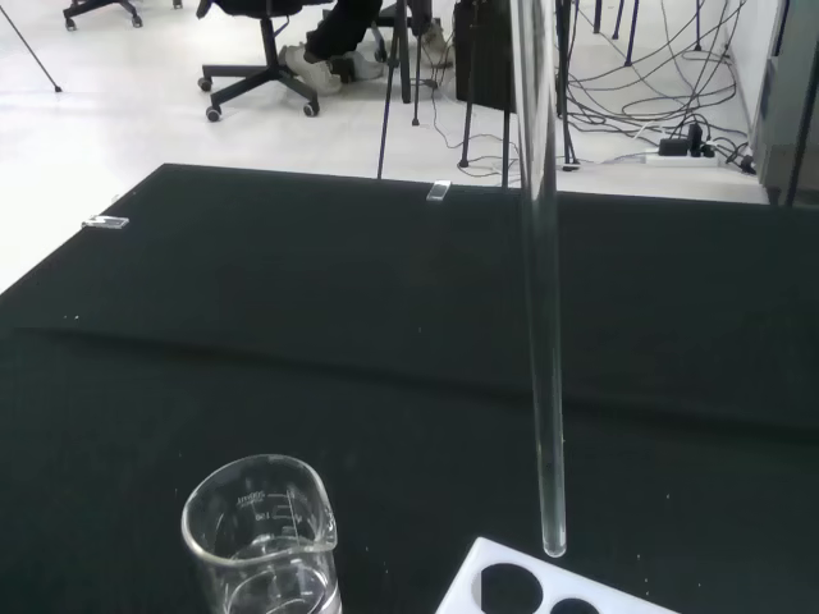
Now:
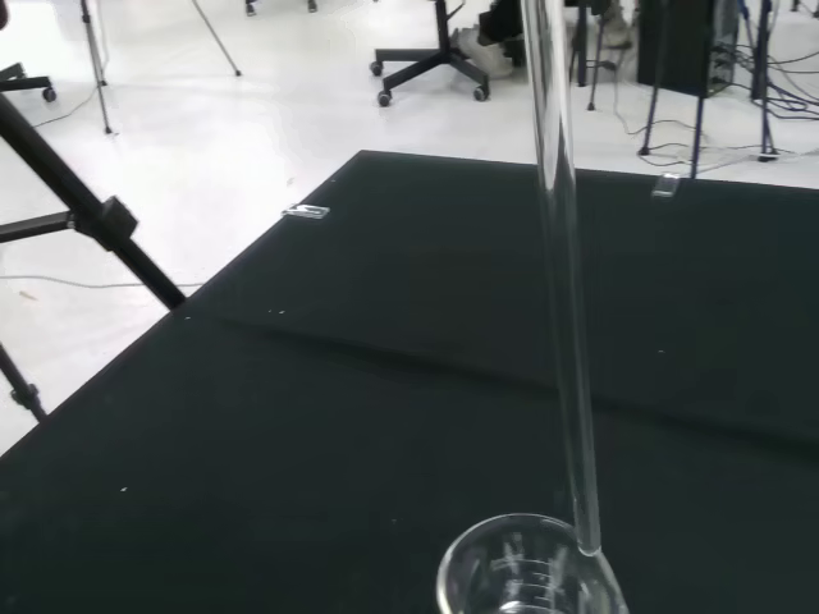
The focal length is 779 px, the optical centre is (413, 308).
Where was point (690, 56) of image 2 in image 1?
[499, 75]
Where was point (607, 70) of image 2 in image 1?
[429, 88]
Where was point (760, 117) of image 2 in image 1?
[562, 130]
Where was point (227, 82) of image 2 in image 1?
[46, 98]
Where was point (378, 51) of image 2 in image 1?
[205, 67]
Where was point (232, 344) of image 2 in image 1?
[24, 349]
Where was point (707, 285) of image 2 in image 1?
[461, 274]
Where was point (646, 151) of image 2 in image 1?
[465, 163]
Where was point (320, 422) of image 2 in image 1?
[110, 412]
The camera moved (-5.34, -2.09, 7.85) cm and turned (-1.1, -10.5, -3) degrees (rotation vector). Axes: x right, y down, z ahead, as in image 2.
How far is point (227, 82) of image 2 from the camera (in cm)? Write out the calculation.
Match in image 1: (46, 98)
Lens distortion: small
Without the rotation = (46, 98) rotated by (1.1, 10.5, 3) degrees = (218, 82)
Parallax in x = 218 - 227 = -9 px, too small to triangulate
Depth ≈ 333.8 cm
